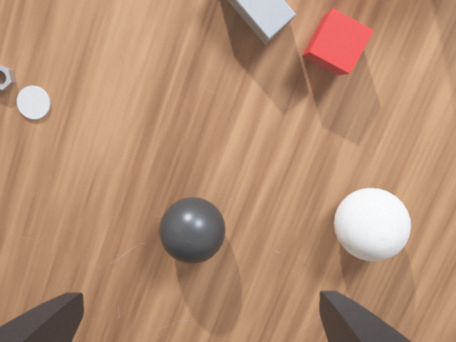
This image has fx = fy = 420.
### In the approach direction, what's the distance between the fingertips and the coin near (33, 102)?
3.9in more.

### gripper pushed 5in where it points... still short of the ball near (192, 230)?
no

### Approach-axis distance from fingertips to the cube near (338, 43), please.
About 2.9in along the axis.

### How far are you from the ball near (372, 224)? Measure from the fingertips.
approx 4.3in

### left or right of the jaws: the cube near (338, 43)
Right, no doubt.

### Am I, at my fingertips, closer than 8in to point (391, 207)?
yes

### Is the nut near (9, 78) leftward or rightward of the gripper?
Left for the nut near (9, 78).

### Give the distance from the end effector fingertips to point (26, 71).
Around 7.1in to point (26, 71).

